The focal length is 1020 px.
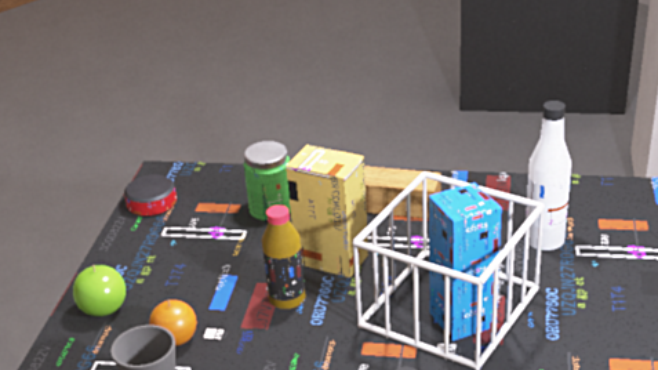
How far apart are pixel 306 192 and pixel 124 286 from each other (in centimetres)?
30.0

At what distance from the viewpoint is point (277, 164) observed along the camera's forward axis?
5.304 ft

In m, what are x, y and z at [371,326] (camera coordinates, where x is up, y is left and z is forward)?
(-0.197, -0.060, 1.413)

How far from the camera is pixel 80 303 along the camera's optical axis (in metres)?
1.453

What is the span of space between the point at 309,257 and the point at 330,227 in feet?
0.255

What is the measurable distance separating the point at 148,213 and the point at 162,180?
0.069 meters

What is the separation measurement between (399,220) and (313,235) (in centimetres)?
19.1

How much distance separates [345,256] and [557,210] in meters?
0.324

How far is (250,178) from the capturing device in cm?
163.1

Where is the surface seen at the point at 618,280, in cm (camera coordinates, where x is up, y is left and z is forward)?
(-14.0, -42.2, 148.0)

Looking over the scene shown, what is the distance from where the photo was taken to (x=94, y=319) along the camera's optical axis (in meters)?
1.479

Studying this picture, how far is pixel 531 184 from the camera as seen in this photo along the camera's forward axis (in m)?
1.514

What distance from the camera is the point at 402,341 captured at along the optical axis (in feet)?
4.558

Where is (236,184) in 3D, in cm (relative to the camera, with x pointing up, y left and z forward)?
(0.1, 16.1, 177.4)

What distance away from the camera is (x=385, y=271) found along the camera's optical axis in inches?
52.86

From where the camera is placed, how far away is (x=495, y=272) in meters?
1.303

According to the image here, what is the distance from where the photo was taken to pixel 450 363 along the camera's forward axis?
4.436 ft
